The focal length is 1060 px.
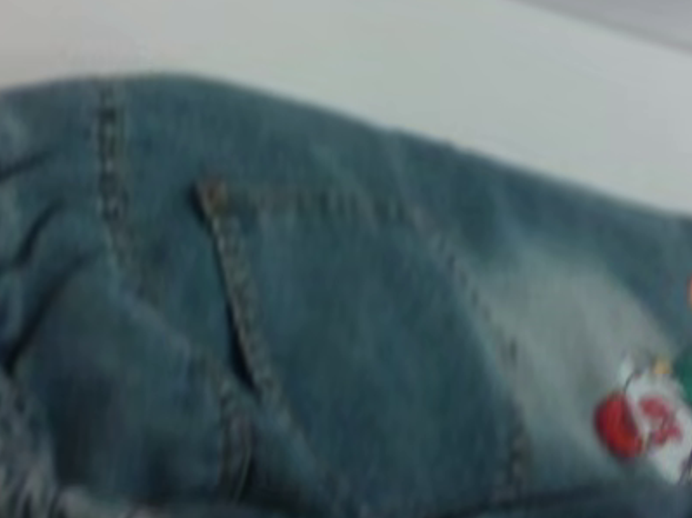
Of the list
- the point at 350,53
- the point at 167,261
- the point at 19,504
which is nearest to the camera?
the point at 19,504

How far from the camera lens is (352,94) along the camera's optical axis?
502 mm

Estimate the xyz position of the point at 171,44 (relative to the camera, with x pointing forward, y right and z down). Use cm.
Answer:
(44.8, -7.5, -9.2)

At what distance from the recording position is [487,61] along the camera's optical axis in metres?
0.595

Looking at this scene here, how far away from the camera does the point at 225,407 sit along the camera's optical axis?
0.305m

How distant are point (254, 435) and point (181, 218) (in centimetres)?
9.4

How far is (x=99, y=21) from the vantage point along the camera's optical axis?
17.00 inches

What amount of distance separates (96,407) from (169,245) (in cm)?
8.2

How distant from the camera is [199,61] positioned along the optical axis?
45.2cm

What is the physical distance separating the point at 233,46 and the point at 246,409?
21.3 cm

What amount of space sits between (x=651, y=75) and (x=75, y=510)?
0.545 m

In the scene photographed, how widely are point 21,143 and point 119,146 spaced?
3.8 centimetres

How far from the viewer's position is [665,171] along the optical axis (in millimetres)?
646

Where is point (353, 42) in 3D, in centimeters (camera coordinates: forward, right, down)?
(52.8, 0.4, -10.8)

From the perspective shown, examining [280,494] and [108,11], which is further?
[108,11]

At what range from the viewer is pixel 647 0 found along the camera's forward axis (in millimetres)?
662

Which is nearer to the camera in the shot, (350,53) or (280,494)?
(280,494)

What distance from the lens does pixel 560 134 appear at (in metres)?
0.595

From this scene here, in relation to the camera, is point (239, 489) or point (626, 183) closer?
point (239, 489)

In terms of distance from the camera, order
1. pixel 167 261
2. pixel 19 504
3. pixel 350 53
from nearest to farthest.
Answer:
pixel 19 504 < pixel 167 261 < pixel 350 53

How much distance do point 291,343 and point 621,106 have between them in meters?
0.362

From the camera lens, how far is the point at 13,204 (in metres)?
0.321

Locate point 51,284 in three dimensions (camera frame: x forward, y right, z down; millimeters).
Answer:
(313, -88, 8)
